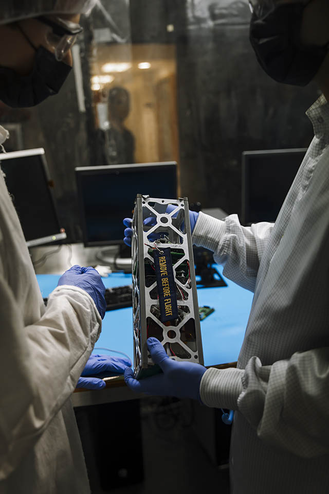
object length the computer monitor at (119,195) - 0.43 meters
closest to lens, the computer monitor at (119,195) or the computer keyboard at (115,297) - The computer keyboard
